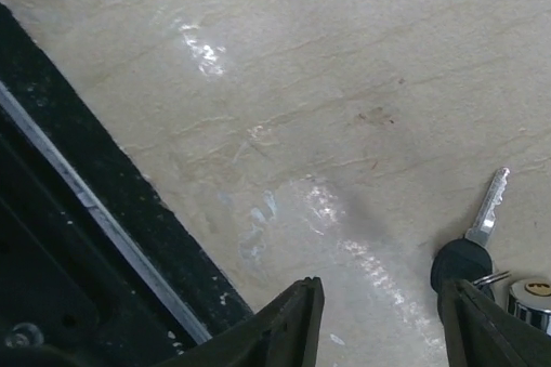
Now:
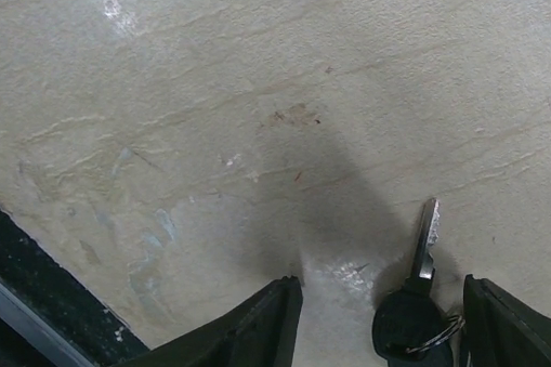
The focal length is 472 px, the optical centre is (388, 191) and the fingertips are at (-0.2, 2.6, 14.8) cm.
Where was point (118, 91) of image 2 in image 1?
[243, 98]
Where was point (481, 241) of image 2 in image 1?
[524, 225]
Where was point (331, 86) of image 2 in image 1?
[403, 93]
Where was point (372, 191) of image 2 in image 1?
[434, 179]
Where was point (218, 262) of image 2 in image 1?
[307, 235]
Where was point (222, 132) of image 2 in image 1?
[318, 129]
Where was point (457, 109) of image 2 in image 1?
[503, 112]
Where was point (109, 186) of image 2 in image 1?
[231, 171]
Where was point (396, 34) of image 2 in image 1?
[455, 52]
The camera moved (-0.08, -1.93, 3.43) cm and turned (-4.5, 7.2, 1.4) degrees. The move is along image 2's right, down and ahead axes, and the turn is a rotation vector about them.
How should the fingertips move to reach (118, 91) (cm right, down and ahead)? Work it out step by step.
In image 1: (243, 98)
Lens distortion: small
Without the rotation = (243, 98) rotated by (4.5, -7.2, -1.4) degrees = (169, 58)
Parallax in x = 169 - 118 = 51 px
Pixels from centre = 169 - 388 = -219 px
Depth = (focal length * move right - pixels from centre * move ahead) / parallax = (472 * (-0.08) - (-219) * 3.43) / 51 = (-37.76 - (-751.17)) / 51 = 713.41 / 51 = 14.0 cm
Right of the camera = (x - centre x) * depth / focal length = (118 - 388) * 14.0 / 472 = -8.0 cm
Down from the camera = (y - centre y) * depth / focal length = (91 - 191) * 14.0 / 472 = -3.0 cm
Offset = (right, down, depth) - fingertips = (-8.0, -3.0, 14.0) - (-0.2, 2.6, 14.8) = (-7.8, -5.6, -0.8) cm
Between the fingers? no
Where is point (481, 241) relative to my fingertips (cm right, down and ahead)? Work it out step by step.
In image 1: (524, 225)
Lens distortion: small
Without the rotation = (524, 225) rotated by (4.5, -7.2, -1.4) degrees = (462, 185)
Parallax in y = 185 - 241 = -56 px
Pixels from centre = 185 - 191 = -6 px
Depth = (focal length * move down - pixels from centre * move ahead) / parallax = (472 * (-1.93) - (-6) * 3.43) / (-56) = (-910.96 - (-20.58)) / (-56) = -890.38 / (-56) = 15.9 cm
Right of the camera = (x - centre x) * depth / focal length = (481 - 388) * 15.9 / 472 = 3.1 cm
Down from the camera = (y - centre y) * depth / focal length = (241 - 191) * 15.9 / 472 = 1.7 cm
Offset = (right, down, depth) - fingertips = (3.1, 1.7, 15.9) - (-0.2, 2.6, 14.8) = (3.3, -0.9, 1.1) cm
Between the fingers? maybe
